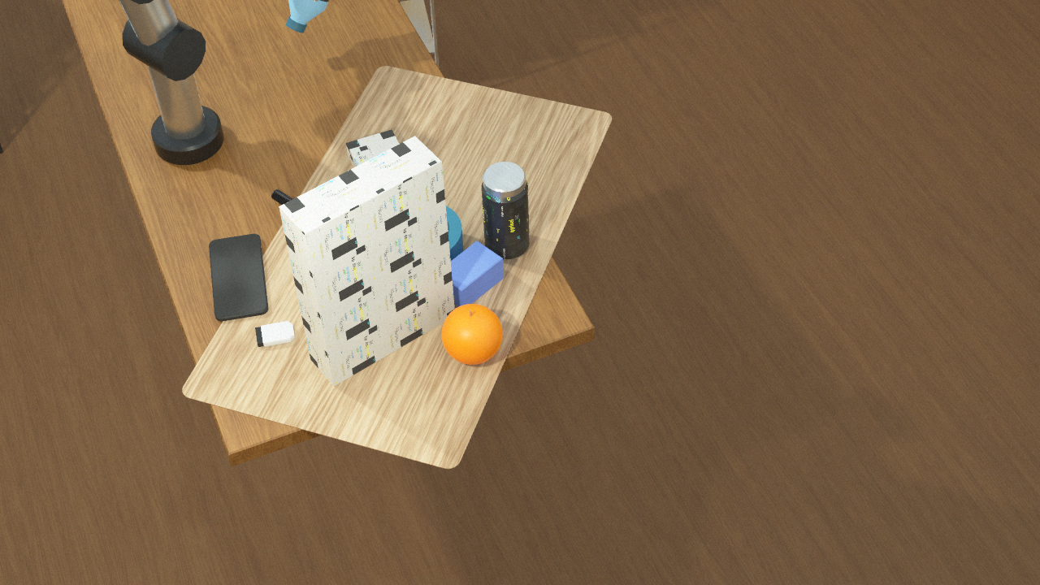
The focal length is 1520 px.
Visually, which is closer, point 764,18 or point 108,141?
point 108,141

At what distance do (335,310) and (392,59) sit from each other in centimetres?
64.8

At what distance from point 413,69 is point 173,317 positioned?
1076mm

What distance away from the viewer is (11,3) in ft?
12.798

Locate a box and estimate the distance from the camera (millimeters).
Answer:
[371,258], 1844 millimeters

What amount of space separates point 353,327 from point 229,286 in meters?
0.250

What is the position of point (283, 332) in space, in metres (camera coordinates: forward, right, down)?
(2.004, -0.312, 0.053)

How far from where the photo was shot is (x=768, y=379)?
3043mm

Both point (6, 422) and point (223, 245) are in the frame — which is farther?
point (6, 422)

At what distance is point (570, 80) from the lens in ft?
11.988

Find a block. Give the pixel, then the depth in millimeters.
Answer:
[474, 273], 2023 millimeters

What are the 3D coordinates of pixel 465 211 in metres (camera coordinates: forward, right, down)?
(2.158, -0.077, -0.115)

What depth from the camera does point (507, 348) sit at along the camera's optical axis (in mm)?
1991

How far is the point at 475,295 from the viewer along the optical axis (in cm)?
203.8

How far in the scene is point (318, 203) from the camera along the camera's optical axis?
177.1cm

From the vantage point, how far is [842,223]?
332.2 centimetres

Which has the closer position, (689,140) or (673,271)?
(673,271)

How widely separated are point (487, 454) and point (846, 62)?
55.91 inches

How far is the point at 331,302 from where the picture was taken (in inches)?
72.70
